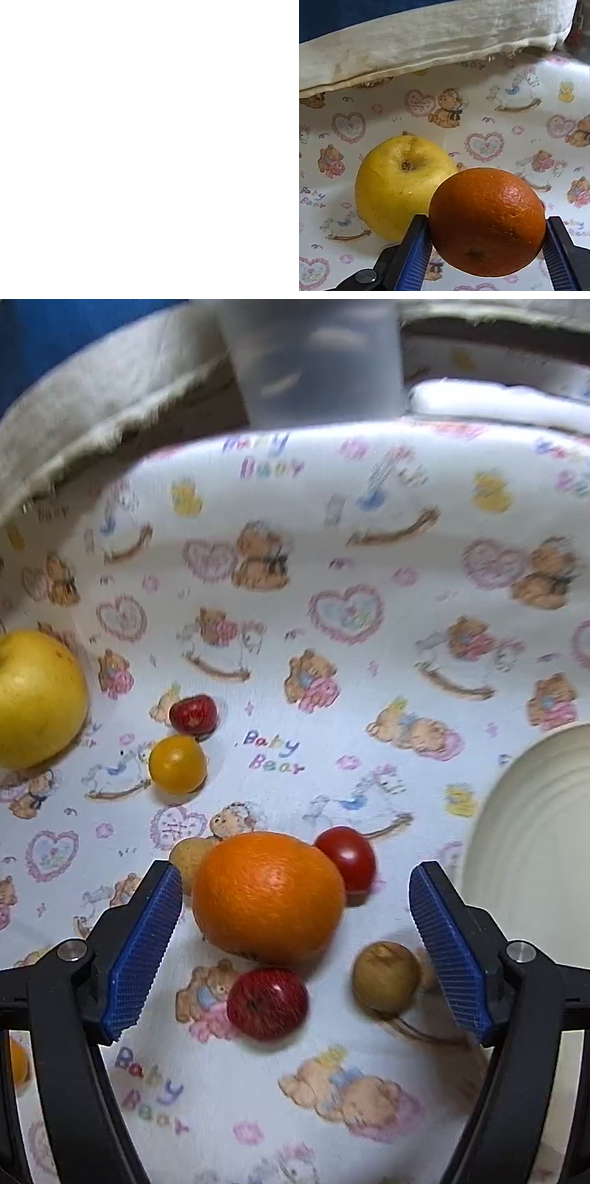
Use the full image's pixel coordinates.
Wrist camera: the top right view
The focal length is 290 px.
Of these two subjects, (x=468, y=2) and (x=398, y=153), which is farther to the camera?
(x=398, y=153)

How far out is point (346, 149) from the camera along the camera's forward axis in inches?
10.82

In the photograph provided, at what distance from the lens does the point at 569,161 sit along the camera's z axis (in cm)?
27.2

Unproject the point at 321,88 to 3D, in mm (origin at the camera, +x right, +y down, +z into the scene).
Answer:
(-91, -41, 194)

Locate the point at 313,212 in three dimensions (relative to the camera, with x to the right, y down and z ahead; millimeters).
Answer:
(-125, 62, 248)

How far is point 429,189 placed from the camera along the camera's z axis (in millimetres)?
199

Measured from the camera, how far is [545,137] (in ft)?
0.854

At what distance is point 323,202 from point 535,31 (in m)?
0.243

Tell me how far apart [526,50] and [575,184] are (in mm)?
150

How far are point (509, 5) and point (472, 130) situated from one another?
12.0cm

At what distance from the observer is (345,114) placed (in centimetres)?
26.2

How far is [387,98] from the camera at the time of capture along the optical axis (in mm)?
256

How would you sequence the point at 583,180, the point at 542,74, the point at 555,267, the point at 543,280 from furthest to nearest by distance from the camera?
the point at 583,180 > the point at 542,74 > the point at 543,280 > the point at 555,267

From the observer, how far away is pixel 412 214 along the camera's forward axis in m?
0.196

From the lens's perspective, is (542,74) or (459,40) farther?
(542,74)

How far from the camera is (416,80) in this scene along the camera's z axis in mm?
247

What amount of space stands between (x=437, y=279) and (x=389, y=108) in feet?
0.501
